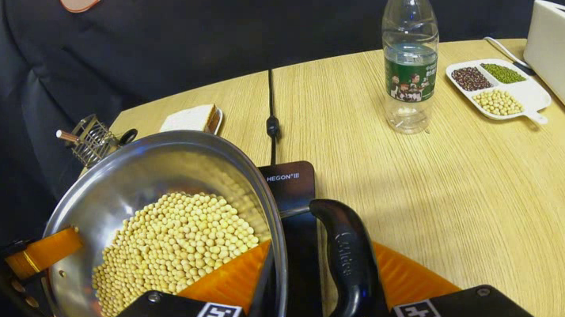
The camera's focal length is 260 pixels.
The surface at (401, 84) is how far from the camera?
9.5 inches
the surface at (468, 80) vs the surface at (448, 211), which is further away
The surface at (468, 80)
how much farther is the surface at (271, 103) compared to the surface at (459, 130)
5.2 inches
